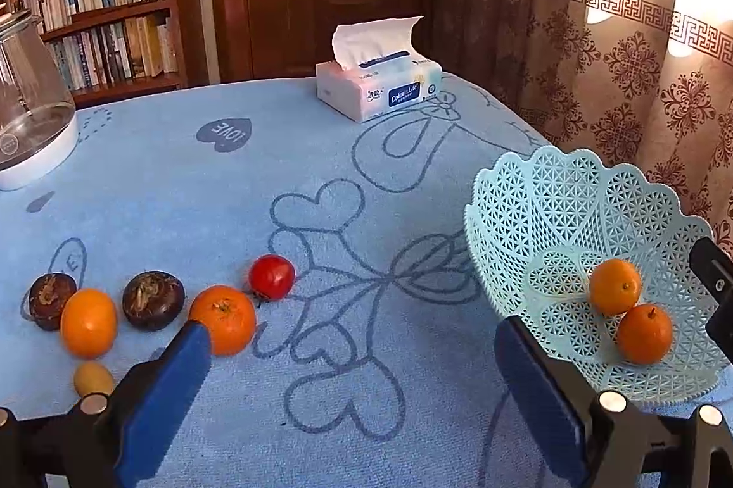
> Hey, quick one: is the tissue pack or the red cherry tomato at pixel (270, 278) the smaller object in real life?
red cherry tomato
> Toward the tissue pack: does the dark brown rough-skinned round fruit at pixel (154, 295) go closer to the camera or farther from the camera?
farther
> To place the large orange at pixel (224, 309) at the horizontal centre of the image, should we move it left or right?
right
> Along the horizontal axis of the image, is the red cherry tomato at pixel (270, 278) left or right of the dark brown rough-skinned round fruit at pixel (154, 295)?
right
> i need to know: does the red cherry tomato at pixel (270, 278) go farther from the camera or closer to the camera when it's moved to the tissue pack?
farther
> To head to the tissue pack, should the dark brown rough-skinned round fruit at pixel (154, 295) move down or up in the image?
up
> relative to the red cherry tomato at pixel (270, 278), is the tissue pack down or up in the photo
up
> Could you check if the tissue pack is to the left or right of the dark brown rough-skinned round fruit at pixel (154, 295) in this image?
right
